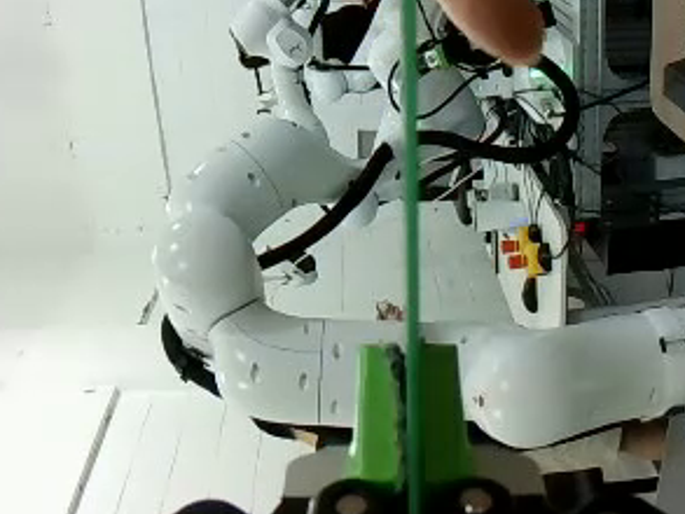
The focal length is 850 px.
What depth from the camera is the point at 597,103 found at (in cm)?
175.9

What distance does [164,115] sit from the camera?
514.0cm

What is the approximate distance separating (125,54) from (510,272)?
3334 millimetres

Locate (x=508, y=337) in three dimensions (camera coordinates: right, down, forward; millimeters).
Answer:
(162, 81, 813)

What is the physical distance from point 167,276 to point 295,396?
177mm

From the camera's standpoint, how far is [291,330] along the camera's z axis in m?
0.843

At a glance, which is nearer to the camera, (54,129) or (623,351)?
(623,351)

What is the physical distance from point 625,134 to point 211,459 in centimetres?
241.5

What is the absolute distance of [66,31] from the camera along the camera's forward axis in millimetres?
4778

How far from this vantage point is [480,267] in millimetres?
4624

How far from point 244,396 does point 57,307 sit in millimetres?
4412

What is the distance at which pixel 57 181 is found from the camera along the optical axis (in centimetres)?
525.0

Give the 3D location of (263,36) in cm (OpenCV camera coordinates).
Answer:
(-17.1, -46.6, 173.6)

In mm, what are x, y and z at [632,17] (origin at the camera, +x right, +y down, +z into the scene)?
(647, -526, 1742)

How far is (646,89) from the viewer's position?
1.757 metres

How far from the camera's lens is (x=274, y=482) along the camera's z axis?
359.6 centimetres

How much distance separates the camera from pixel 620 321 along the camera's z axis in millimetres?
833

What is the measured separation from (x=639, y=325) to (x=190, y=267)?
0.459 metres

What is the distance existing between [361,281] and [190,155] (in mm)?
1463
